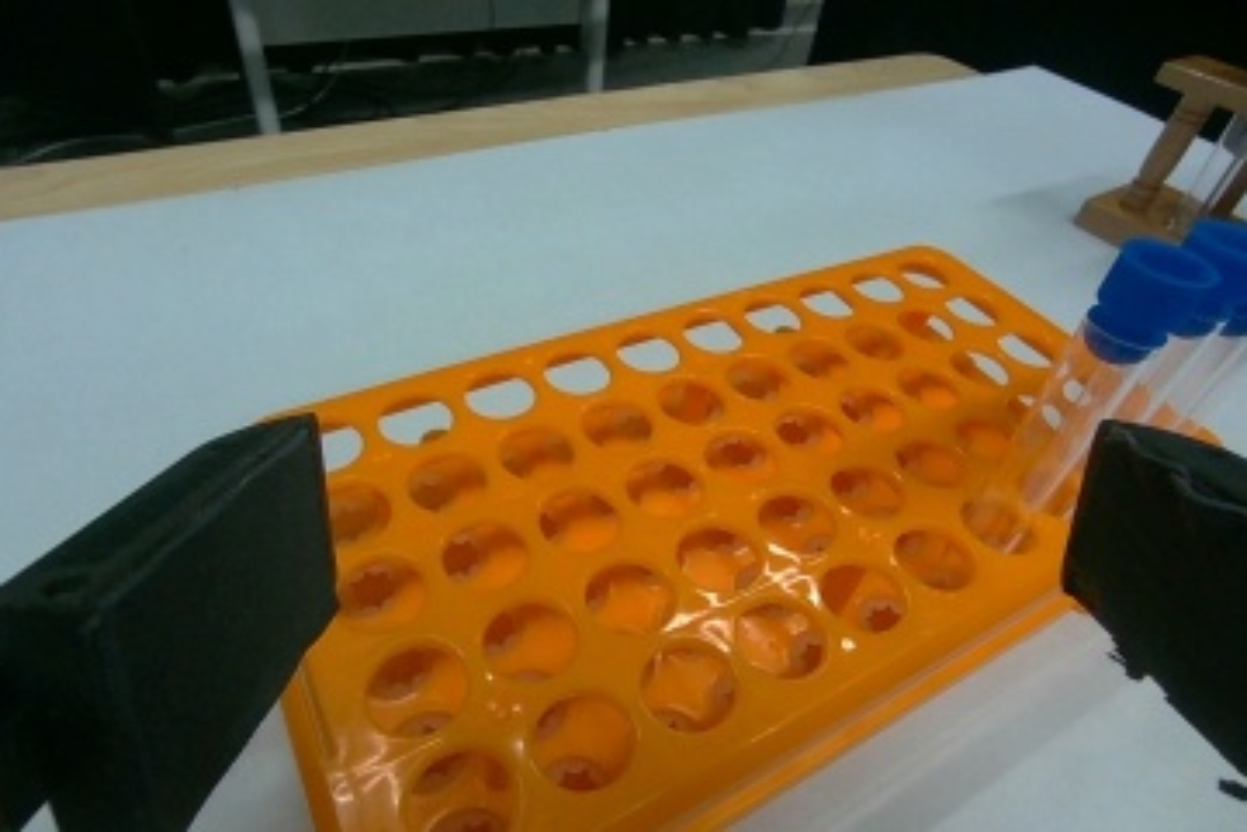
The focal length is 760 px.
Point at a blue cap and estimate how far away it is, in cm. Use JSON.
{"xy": [1158, 279], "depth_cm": 13.1}
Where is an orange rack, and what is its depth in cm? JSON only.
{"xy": [673, 580], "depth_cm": 16.1}
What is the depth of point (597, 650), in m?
0.148
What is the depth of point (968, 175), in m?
0.442
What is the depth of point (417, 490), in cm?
17.7
